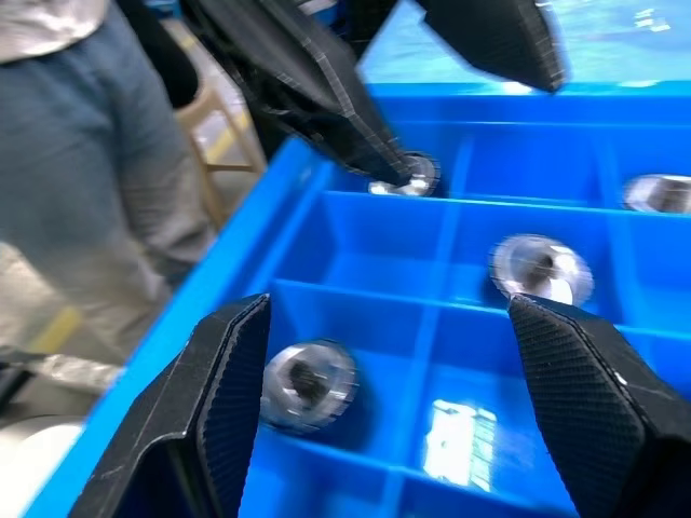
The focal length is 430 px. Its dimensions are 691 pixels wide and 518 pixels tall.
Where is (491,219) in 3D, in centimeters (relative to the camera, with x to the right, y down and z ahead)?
(5.5, -1.6, 15.5)

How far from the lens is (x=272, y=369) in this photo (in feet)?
0.434

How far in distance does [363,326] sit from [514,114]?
107mm

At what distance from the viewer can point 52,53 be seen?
47.2cm

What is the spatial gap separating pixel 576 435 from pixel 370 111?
0.250 ft

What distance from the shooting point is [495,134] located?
177 mm

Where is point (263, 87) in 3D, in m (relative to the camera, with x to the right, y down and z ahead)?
(-0.019, -0.042, 0.101)

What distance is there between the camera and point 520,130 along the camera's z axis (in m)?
0.172

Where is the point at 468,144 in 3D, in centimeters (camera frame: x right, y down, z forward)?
(5.4, -5.1, 18.2)

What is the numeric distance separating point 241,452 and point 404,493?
49 mm

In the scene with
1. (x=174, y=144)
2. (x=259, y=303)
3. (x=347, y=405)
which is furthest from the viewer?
(x=174, y=144)

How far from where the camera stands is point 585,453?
0.235 ft

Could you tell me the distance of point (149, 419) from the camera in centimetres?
6.2

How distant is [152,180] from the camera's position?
763 millimetres

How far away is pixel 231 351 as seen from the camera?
74mm

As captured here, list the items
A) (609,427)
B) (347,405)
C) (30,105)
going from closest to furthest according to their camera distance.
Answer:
(609,427), (347,405), (30,105)

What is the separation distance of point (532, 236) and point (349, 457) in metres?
0.097

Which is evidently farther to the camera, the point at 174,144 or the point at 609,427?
the point at 174,144

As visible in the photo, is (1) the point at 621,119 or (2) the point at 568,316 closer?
(2) the point at 568,316

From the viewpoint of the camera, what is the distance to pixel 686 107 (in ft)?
0.497

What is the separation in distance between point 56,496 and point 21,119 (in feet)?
1.713

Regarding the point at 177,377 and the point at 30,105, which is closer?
the point at 177,377

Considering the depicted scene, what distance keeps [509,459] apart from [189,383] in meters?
0.099
